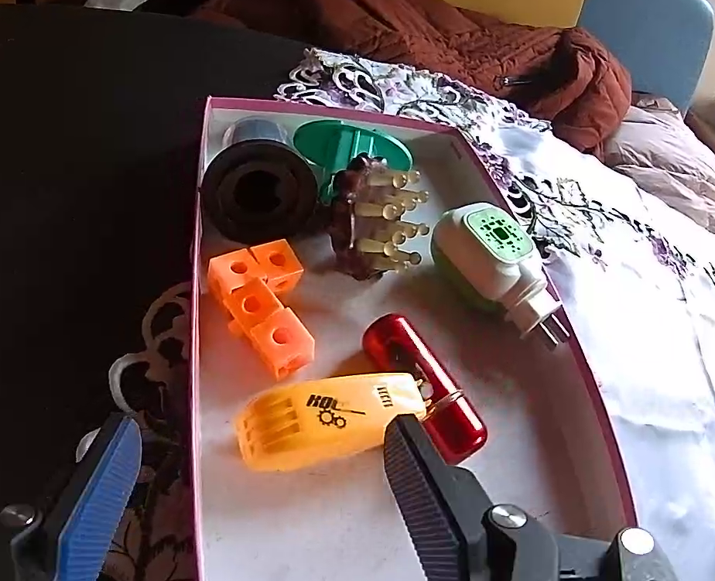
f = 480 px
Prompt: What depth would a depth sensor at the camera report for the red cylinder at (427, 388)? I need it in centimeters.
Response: 19.1 centimeters.

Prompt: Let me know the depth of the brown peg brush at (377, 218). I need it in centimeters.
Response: 22.2 centimeters.

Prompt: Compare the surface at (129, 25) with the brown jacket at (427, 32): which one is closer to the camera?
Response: The surface at (129, 25).

